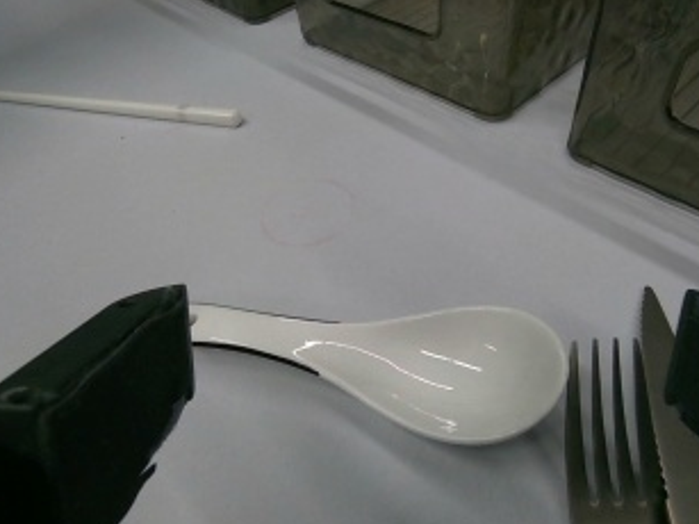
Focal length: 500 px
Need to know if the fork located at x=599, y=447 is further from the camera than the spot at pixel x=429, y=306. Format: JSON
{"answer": false}
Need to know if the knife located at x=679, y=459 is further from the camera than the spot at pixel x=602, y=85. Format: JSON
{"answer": false}
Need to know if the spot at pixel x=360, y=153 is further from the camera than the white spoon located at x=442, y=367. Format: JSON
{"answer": true}
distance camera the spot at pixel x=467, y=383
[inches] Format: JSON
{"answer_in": 5.5}
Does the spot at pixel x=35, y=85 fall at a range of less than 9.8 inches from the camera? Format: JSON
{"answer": false}
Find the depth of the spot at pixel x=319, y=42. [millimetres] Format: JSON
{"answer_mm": 289}
